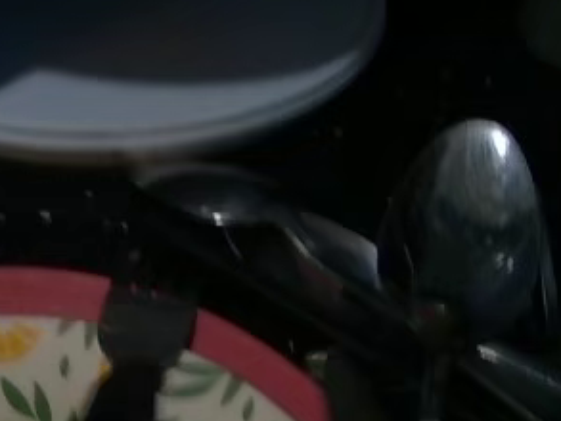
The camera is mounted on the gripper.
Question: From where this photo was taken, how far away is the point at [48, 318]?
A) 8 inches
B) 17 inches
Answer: A) 8 inches

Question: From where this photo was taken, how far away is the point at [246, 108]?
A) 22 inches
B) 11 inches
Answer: B) 11 inches

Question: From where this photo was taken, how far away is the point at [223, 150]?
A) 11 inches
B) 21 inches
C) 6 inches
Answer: A) 11 inches

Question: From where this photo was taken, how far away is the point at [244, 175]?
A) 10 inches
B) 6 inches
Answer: A) 10 inches

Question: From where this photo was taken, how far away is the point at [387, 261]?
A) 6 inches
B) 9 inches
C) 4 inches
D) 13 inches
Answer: B) 9 inches

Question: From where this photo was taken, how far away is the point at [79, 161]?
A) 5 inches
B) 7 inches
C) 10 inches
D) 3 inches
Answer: C) 10 inches

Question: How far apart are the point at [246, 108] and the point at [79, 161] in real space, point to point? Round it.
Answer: 2 inches

